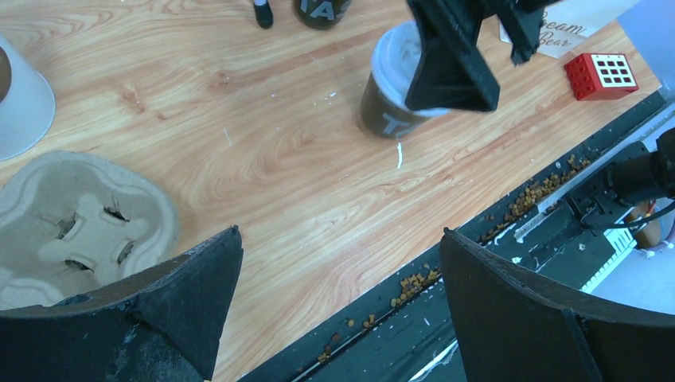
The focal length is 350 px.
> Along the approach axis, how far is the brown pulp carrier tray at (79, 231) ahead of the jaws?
The approach-axis offset between the TCP and the brown pulp carrier tray at (79, 231) is 62 millimeters.
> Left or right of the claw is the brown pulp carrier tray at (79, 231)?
For alignment with the brown pulp carrier tray at (79, 231), the direction of travel is left.
